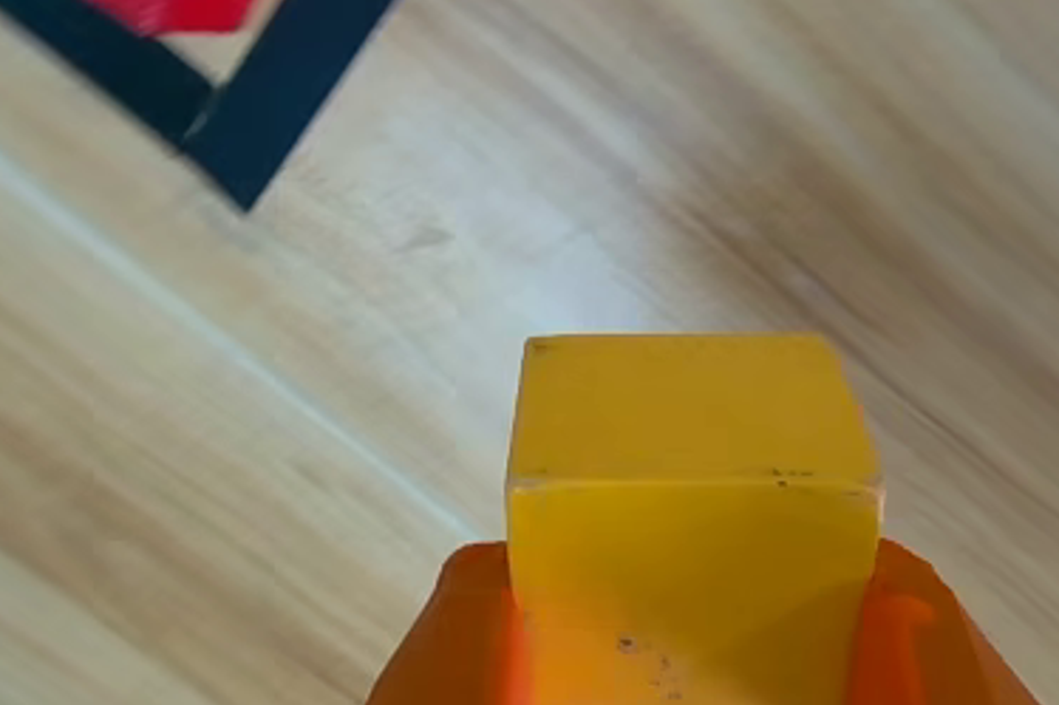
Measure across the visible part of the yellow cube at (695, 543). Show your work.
True span ≈ 4.1 cm
Edges: (511, 543), (876, 543)
Span in pixels = 876 − 511 = 365 px
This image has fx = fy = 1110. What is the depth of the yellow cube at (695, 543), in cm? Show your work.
Depth = focal length × true span ÷ span in pixels = 1110 × 4.1 ÷ 365 = 12.5 cm
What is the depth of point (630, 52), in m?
0.233
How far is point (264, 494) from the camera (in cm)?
28.1
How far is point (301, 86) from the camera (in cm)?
24.2
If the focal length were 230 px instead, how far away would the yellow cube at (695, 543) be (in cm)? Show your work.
Depth = focal length × true span ÷ span in pixels = 230 × 4.1 ÷ 365 = 2.6 cm
